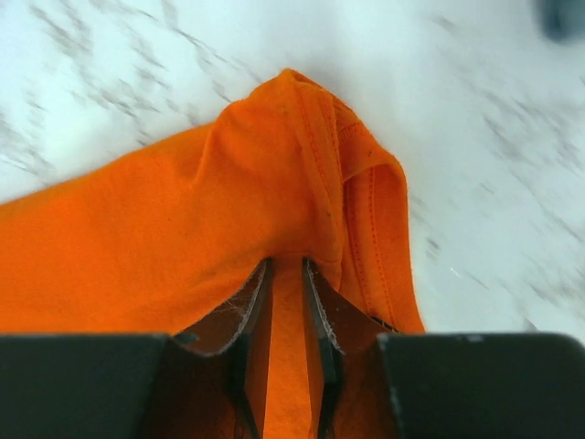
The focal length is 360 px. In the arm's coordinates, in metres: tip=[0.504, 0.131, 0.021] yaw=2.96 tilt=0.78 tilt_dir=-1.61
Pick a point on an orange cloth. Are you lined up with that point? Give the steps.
Orange cloth: at (139, 244)
Where the gripper would land, going straight down: (286, 270)
Offset right in the image ≈ -0.064 m
Offset up in the image ≈ 0.010 m
Image right, in the arm's axes = (cos(yaw), sin(yaw)) = (cos(2.96), sin(2.96)) = (-0.984, 0.181)
Image up, in the arm's axes = (-sin(yaw), cos(yaw)) = (-0.181, -0.984)
Move = offset right * image right + offset up * image up = -0.064 * (-0.984, 0.181) + 0.010 * (-0.181, -0.984) = (0.061, -0.021) m
Target = tip + move = (0.504, 0.131) + (0.061, -0.021) = (0.565, 0.110) m
Length of the move = sqrt(0.061^2 + (-0.021)^2) = 0.065 m
Lined up (within 0.02 m)? 0.065 >= 0.02, so no
